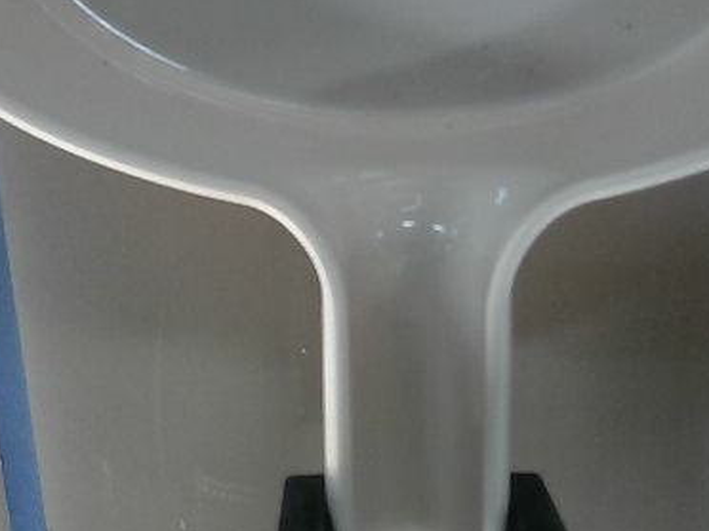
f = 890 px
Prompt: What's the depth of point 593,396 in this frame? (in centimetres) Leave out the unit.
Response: 21.4

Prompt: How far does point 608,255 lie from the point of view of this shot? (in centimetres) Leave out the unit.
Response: 20.7

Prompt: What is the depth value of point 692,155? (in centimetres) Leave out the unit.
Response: 14.4

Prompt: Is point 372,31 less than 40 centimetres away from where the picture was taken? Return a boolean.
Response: True

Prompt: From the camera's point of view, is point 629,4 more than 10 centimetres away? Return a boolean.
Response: True

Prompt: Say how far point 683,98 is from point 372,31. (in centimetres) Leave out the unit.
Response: 6.6

